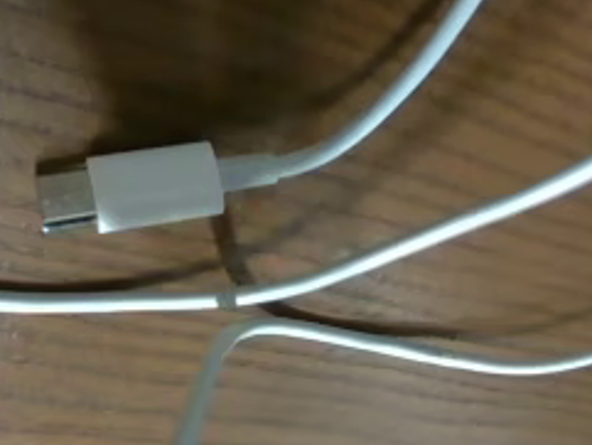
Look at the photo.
need distance the spot at 67,372 to the spot at 283,406
(Unit: centimeters) Tell me briefly.
Best guess: 5.0 centimetres.
Compute the depth of the spot at 79,382 in camera coordinates. (Unit: centimeters) Tell me briefly.
13.1 centimetres, roughly.
How do the spot at 224,360 and the spot at 45,141 compare, which is closer to the camera? Answer in a sentence.
Pretty sure it's the spot at 45,141.
Say the depth of the spot at 67,372. (Unit: centimeters) Answer in a sentence.
That's 12.7 centimetres.
